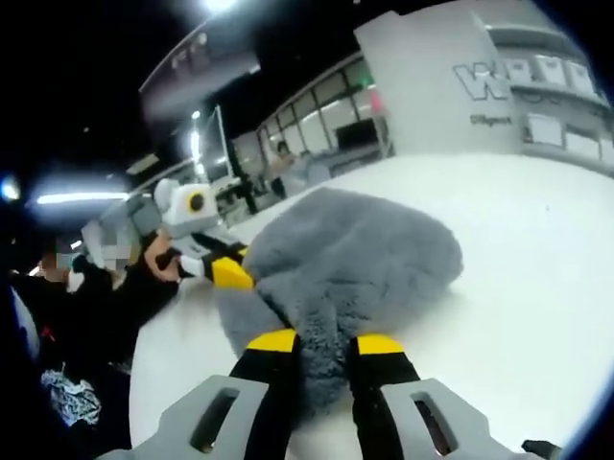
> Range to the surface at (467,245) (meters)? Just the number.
0.20
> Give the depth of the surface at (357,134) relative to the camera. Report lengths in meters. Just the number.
3.55
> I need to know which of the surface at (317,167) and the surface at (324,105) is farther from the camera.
surface at (324,105)
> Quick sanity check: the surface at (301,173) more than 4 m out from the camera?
No
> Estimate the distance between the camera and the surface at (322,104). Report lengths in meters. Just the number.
3.75
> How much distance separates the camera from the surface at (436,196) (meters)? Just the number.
0.35
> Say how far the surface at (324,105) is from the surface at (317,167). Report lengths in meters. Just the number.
2.57
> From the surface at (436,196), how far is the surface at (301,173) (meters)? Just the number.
2.22
